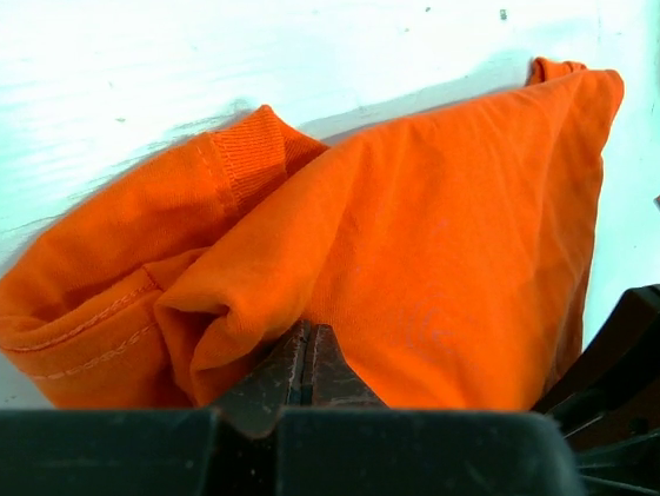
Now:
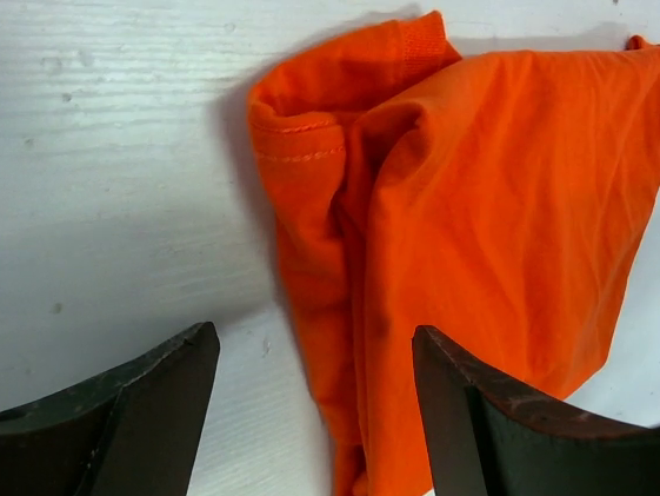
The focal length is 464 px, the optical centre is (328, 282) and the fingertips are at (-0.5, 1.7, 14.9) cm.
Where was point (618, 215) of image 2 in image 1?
[555, 261]
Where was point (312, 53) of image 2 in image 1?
[90, 207]
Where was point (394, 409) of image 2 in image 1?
out of view
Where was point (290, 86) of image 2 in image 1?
[64, 259]
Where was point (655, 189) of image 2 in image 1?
[592, 223]
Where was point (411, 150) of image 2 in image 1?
[225, 340]
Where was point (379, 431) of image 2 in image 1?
out of view
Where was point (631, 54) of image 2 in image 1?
[532, 92]
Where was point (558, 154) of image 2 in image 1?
[465, 228]
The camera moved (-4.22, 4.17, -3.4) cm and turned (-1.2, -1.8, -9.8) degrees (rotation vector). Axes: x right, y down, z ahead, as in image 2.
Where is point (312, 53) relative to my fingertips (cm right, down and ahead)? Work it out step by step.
In image 1: (90, 207)
Lens distortion: small
With the camera's turn undone = (90, 207) rotated by (1.2, 1.8, 9.8) degrees = (124, 160)
Disparity in x = 124 − 312 = -188 px
Pixels from centre = 124 − 328 = -204 px
Depth = (focal length × move right − pixels from centre × move ahead) / disparity = (464 × (-4.22) − (-204) × (-3.4)) / (-188) = (-1958.08 − 693.6) / (-188) = -2651.68 / (-188) = 14.1 cm
Right of the camera = (x − centre x) × depth / focal length = (312 − 328) × 14.1 / 464 = -0.5 cm
Down from the camera = (y − centre y) × depth / focal length = (53 − 282) × 14.1 / 464 = -7.0 cm
Offset = (right, down, depth) − fingertips = (-0.5, -7.0, 14.1) − (-0.5, 1.7, 14.9) = (0.0, -8.7, -0.8) cm
Would the fingertips close on that exact spot? no
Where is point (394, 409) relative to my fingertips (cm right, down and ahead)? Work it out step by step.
In image 1: out of view, so can't triangulate
Depth by eye ≈ 17.5 cm
Right of the camera = (x − centre x) × depth / focal length = (394 − 328) × 17.5 / 464 = 2.5 cm
Down from the camera = (y − centre y) × depth / focal length = (409 − 282) × 17.5 / 464 = 4.8 cm
Offset = (right, down, depth) − fingertips = (2.5, 4.8, 17.5) − (-0.5, 1.7, 14.9) = (3.0, 3.1, 2.6) cm
Would the fingertips close on that exact spot? no
